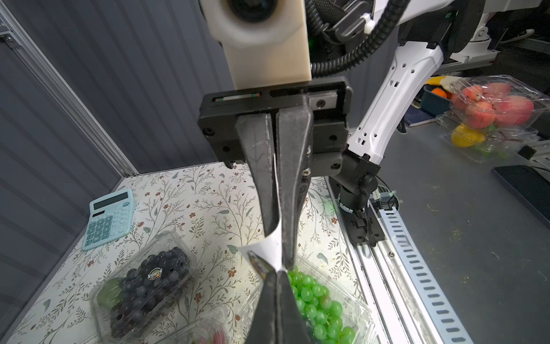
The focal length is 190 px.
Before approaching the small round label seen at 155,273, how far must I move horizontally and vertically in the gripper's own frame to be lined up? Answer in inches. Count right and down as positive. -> -8.7, 9.1
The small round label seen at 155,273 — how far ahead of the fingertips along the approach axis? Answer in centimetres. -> 17.8
